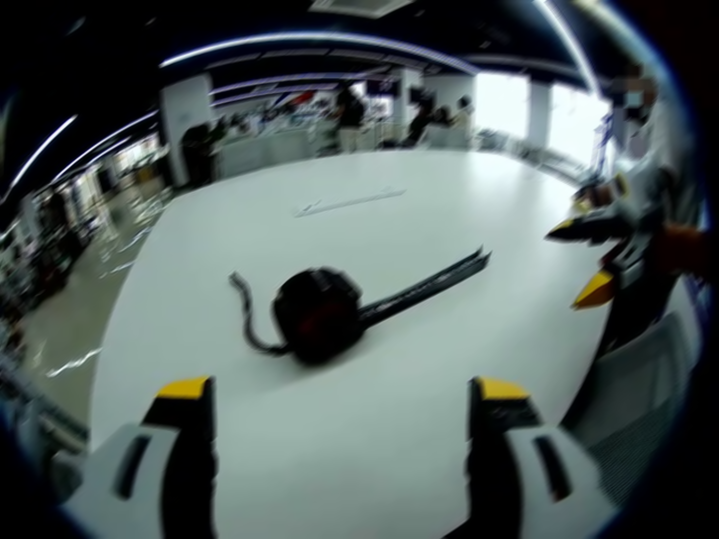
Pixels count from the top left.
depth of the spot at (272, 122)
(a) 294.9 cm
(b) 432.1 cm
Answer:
b
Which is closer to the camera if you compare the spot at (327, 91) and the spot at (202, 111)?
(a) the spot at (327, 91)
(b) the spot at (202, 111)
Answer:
b
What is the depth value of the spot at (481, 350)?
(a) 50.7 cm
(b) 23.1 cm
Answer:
b
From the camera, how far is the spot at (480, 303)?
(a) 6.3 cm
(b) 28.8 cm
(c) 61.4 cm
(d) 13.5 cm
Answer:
b
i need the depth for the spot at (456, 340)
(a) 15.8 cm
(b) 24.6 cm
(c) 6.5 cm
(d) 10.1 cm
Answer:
b
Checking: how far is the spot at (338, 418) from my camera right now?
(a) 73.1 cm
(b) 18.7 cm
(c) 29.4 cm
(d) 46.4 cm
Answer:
b
